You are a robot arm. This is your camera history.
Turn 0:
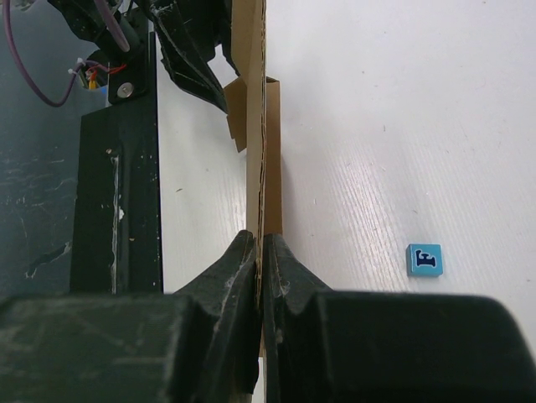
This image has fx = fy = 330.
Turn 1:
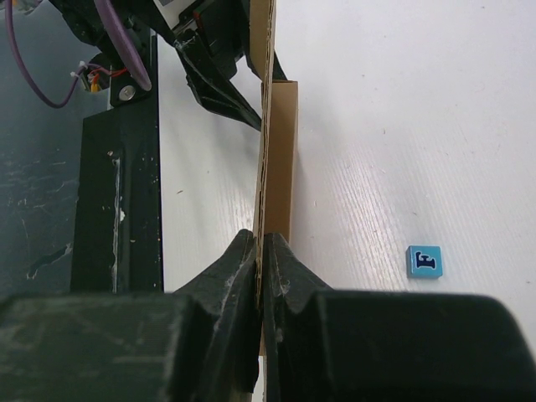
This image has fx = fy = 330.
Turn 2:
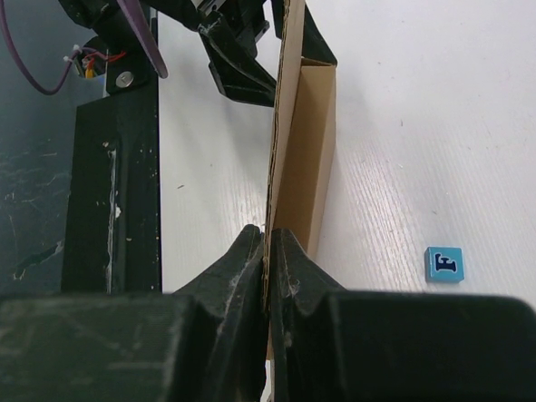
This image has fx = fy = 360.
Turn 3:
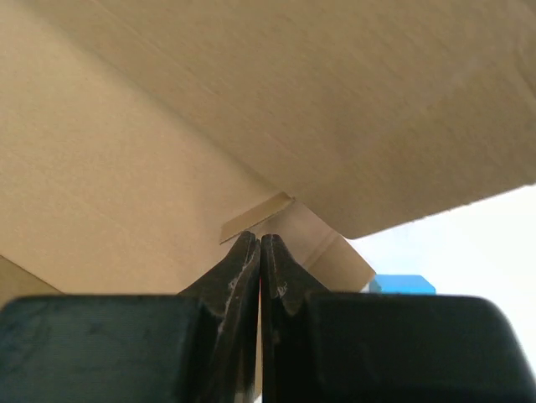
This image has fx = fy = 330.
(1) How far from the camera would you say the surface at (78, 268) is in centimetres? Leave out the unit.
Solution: 18.6
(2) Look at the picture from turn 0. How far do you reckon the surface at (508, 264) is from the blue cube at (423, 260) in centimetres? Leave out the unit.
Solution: 8.0
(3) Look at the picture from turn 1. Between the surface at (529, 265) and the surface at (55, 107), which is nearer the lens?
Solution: surface at (529, 265)
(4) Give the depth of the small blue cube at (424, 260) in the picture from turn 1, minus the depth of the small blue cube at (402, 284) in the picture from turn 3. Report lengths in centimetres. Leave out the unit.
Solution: 14.8
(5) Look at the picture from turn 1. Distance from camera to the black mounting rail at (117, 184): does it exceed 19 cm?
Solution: yes
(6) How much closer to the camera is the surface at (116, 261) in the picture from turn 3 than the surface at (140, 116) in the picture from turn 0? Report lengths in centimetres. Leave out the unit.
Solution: 31.8
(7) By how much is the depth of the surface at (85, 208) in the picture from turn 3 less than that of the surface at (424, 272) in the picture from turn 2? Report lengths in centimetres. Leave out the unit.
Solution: 15.4
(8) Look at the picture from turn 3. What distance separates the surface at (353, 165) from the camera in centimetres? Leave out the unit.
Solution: 10.1
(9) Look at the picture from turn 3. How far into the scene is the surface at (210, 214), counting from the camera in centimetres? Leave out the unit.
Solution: 17.4
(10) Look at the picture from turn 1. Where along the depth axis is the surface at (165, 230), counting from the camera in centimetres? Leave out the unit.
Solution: 42.5
